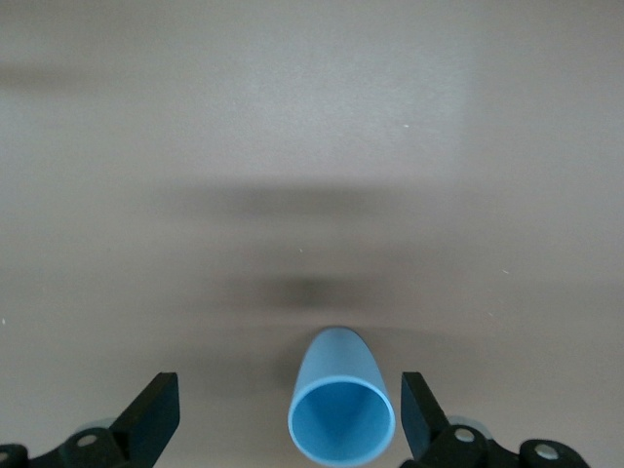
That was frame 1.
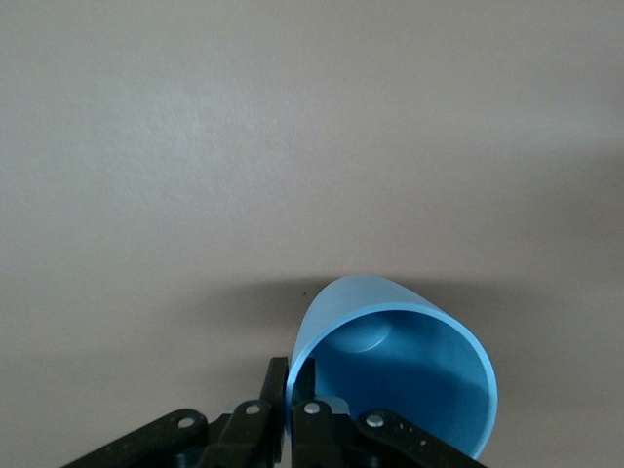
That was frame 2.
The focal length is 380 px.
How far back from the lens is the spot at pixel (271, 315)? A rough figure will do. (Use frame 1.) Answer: It's about 363 mm away.
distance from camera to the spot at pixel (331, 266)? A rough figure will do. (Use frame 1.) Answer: Approximately 349 mm.
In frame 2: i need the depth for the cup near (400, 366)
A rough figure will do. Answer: About 204 mm from the camera.
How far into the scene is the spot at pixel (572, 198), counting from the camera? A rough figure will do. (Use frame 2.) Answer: I'd estimate 246 mm.
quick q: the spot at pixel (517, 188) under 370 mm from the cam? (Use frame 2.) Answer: yes
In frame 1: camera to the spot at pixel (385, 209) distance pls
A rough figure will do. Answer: 334 mm or so.
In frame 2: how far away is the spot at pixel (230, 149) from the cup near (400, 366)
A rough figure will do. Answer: The distance is about 156 mm.
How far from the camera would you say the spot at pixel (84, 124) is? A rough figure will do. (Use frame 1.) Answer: Somewhere near 319 mm.
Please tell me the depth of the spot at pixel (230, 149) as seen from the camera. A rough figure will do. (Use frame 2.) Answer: Close to 224 mm.
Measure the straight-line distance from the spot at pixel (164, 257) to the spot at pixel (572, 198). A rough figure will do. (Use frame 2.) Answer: About 263 mm apart.
